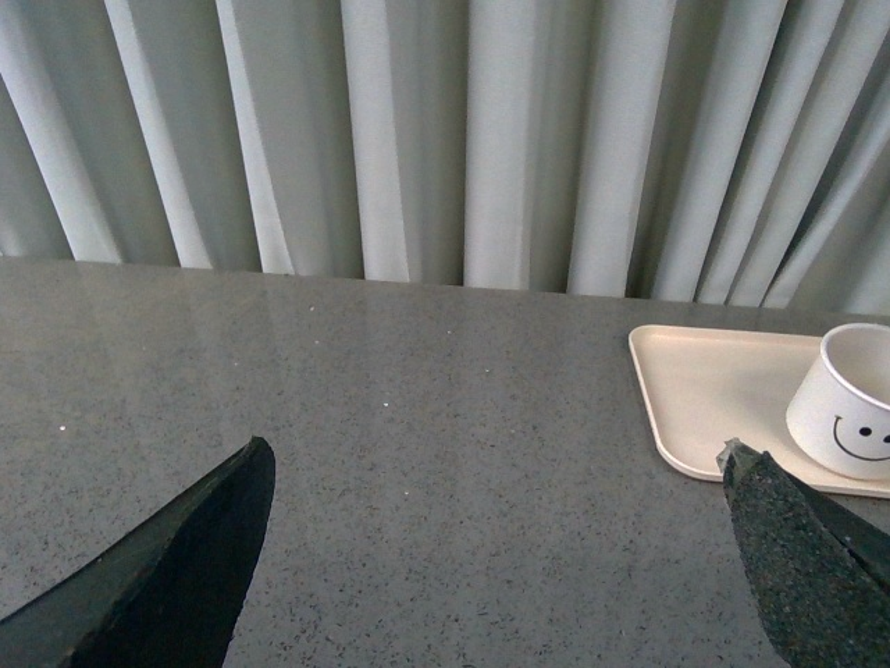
(1) distance left right from fingers to the mug at pixel (x=839, y=409)? I need it in m. Reply in plain English.
Solution: Just about 0.288 m to the right.
(2) How far in the gripper's pointing direction does the mug at pixel (x=839, y=409) lie beyond the fingertips? I need it in m. Reply in plain English.
Solution: 0.254 m ahead.
